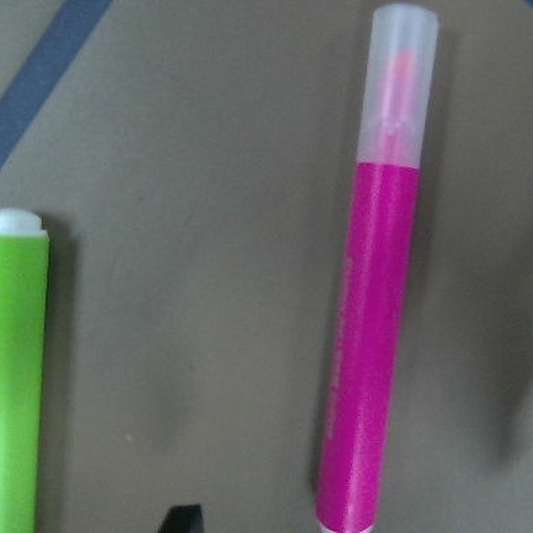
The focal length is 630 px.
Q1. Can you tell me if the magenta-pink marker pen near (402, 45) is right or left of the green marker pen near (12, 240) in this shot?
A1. right

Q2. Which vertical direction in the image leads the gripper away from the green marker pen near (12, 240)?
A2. down

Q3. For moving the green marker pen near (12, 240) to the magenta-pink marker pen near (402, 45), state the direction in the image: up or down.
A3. up

